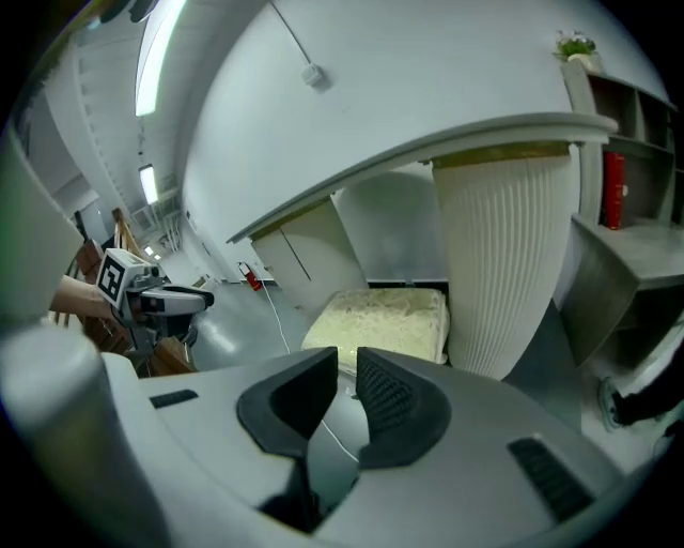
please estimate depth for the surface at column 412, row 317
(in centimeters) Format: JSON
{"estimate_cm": 34.2}

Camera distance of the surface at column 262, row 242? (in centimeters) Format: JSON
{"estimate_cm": 53.4}

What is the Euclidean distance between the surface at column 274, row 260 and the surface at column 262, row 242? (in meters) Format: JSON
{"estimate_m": 0.082}

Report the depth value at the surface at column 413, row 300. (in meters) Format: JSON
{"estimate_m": 0.388}

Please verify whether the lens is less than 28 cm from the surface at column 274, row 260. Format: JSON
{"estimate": false}

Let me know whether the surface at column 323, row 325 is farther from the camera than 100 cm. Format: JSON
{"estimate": false}

